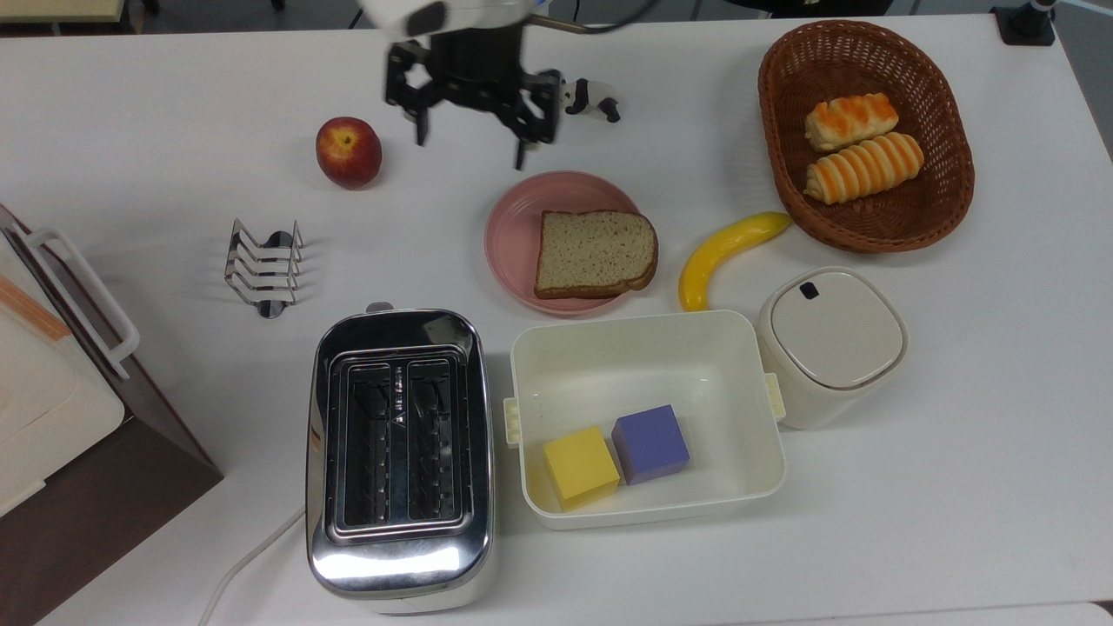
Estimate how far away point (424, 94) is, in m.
0.648
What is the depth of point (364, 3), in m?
0.522
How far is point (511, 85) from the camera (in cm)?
62.4
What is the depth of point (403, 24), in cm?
51.7
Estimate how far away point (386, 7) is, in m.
0.510
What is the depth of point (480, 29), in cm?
56.2
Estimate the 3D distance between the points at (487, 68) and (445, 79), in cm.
5.7
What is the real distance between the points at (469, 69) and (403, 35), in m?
0.072
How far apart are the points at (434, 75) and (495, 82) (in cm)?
5.1
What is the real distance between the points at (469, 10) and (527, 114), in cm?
15.0
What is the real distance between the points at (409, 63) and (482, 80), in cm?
8.0
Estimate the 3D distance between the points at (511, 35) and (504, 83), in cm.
5.5
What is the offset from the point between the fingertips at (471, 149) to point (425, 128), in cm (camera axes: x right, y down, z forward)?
-4.1, -1.7, -1.0
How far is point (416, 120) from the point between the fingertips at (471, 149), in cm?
5.8
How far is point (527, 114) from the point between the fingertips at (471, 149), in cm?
7.0
